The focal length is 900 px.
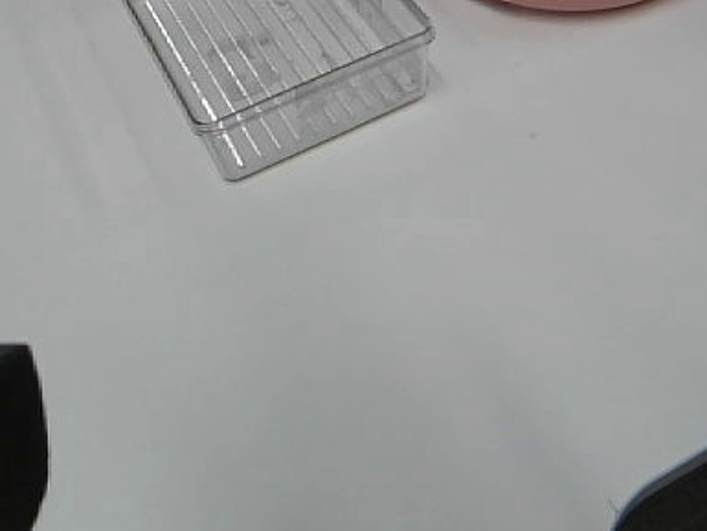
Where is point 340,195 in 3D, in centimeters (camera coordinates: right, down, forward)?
(-0.7, -3.5, 45.9)

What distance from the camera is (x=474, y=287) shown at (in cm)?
41.9

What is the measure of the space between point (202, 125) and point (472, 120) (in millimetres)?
143

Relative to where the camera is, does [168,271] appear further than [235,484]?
Yes

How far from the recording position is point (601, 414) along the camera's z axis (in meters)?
0.378

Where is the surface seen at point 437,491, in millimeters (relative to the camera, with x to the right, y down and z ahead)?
(34, 88, 369)

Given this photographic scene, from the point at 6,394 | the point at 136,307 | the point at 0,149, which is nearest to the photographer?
the point at 6,394

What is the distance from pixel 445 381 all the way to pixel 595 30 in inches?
9.36

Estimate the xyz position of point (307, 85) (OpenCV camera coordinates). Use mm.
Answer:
(-23, -88, 441)

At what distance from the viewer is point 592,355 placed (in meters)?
0.393

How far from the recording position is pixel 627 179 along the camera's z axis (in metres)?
0.444

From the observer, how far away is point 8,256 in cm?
46.2

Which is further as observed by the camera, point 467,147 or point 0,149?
point 0,149

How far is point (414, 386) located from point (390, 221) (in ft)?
0.294

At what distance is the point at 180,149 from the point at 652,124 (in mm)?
251

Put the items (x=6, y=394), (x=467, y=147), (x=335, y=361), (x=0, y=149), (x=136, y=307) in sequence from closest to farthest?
(x=6, y=394) → (x=335, y=361) → (x=136, y=307) → (x=467, y=147) → (x=0, y=149)

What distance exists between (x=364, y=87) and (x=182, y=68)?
124mm

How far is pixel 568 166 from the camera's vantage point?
45.3 cm

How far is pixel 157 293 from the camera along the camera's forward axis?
0.439m

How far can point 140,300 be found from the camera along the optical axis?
43.7 centimetres

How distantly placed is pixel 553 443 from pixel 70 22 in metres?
0.388

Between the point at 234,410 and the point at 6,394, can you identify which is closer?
the point at 6,394

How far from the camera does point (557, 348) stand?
397 mm
